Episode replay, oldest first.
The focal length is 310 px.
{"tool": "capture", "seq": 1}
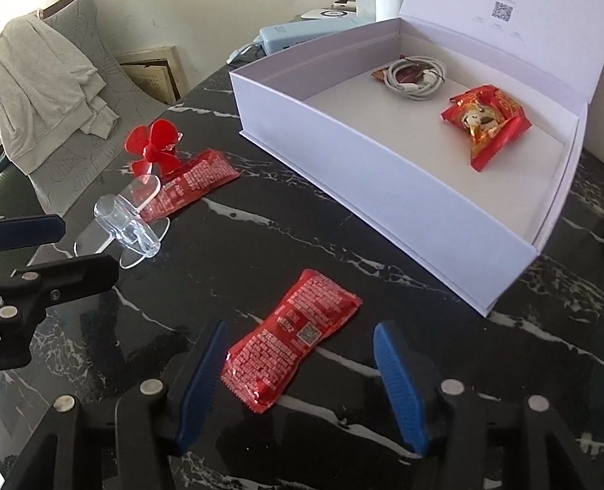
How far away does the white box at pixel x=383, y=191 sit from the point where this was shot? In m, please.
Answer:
The white box at pixel x=383, y=191 sits 0.156 meters from the camera.
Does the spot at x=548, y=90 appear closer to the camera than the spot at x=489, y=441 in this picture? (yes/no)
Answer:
no
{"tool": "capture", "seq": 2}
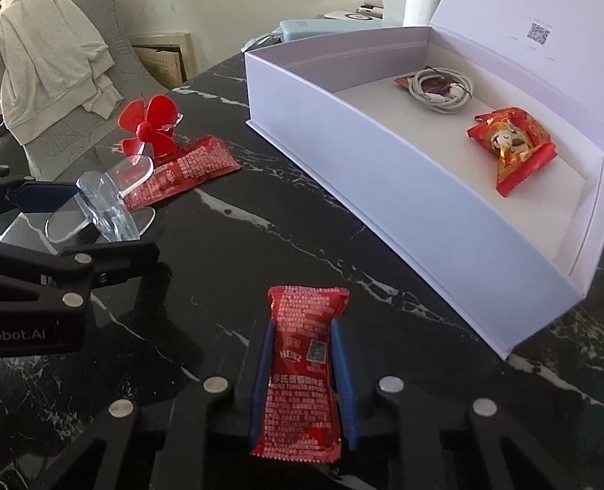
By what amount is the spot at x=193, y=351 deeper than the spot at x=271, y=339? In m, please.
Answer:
Taking the spot at x=271, y=339 as the reference, the spot at x=193, y=351 is farther away by 0.021 meters.
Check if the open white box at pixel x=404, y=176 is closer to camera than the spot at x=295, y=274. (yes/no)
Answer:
yes
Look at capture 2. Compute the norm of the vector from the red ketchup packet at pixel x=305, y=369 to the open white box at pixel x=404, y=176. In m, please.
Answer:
The Euclidean distance from the red ketchup packet at pixel x=305, y=369 to the open white box at pixel x=404, y=176 measures 0.086 meters.
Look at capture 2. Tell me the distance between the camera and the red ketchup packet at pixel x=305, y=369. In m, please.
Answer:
The distance from the camera to the red ketchup packet at pixel x=305, y=369 comes out to 0.106 meters.
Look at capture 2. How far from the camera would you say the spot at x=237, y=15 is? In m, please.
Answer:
Seen from the camera, the spot at x=237, y=15 lies at a depth of 0.576 meters.
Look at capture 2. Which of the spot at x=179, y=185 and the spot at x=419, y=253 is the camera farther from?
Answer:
Seen from the camera, of the spot at x=179, y=185 and the spot at x=419, y=253 the further one is the spot at x=179, y=185.
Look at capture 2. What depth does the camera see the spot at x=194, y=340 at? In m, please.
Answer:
The camera depth at the spot at x=194, y=340 is 0.128 meters.
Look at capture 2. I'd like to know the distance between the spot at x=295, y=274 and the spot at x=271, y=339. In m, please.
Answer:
The Euclidean distance from the spot at x=295, y=274 to the spot at x=271, y=339 measures 0.048 meters.
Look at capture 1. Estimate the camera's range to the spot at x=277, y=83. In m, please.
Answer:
The distance from the camera to the spot at x=277, y=83 comes out to 0.231 meters.
